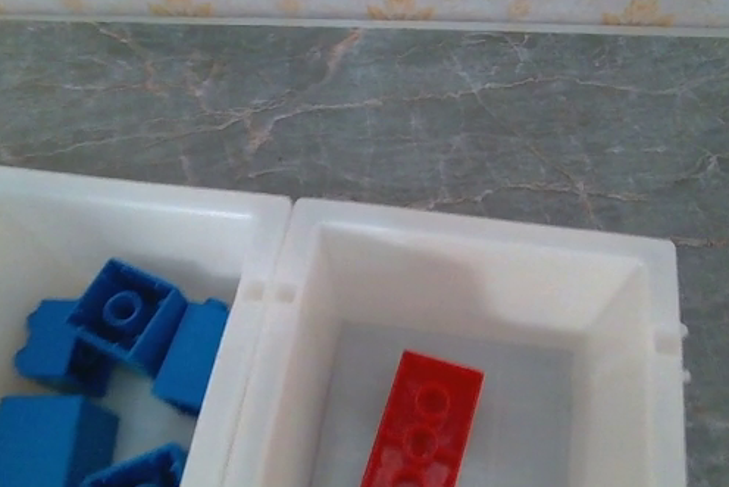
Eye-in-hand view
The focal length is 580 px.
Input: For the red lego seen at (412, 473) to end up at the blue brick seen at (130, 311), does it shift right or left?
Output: Left
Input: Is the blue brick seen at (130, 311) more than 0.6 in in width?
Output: Yes
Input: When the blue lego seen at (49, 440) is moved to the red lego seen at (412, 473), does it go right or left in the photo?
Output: Right
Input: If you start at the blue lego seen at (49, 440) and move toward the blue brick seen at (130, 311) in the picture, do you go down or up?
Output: Up
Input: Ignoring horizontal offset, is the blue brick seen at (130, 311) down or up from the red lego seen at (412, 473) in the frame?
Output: Up
